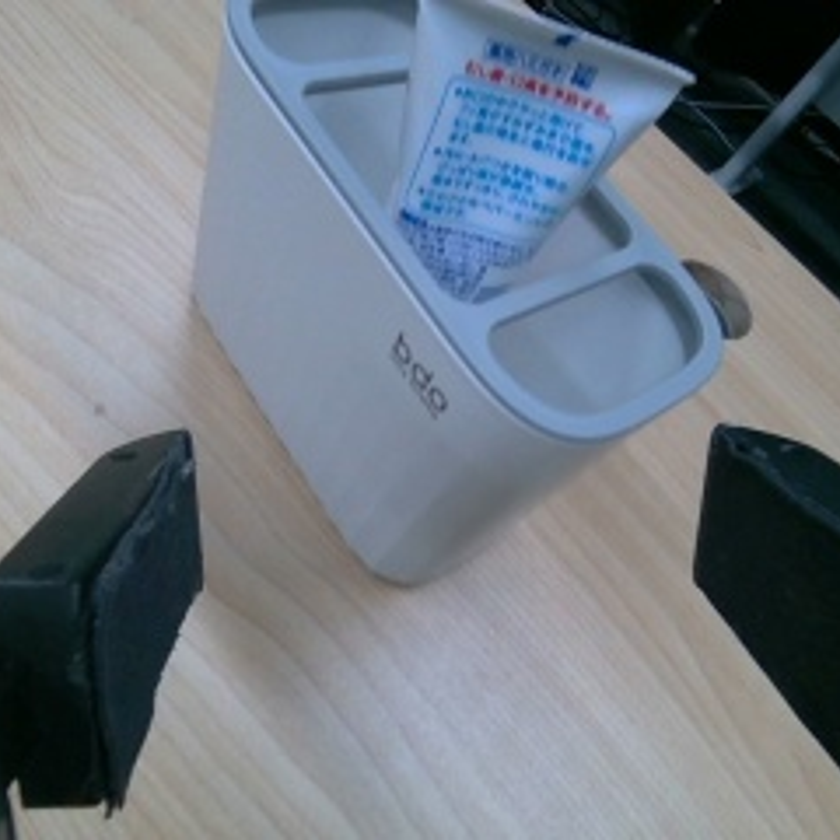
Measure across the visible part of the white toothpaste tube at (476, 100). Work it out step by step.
Actual size ≈ 5.1 cm
Opposite edges: (418, 47), (581, 195)
Apparent size = √((581 - 418)² + (195 - 47)²) = 220 px
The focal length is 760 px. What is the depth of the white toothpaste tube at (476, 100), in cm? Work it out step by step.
Depth = focal length · actual size / apparent size = 760 · 5.1 / 220 = 17.6 cm
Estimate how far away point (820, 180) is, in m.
1.99
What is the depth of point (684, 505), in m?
0.31
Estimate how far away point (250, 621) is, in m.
0.23
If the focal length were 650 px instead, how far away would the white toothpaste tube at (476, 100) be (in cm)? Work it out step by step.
Depth = focal length · actual size / apparent size = 650 · 5.1 / 220 = 15.1 cm
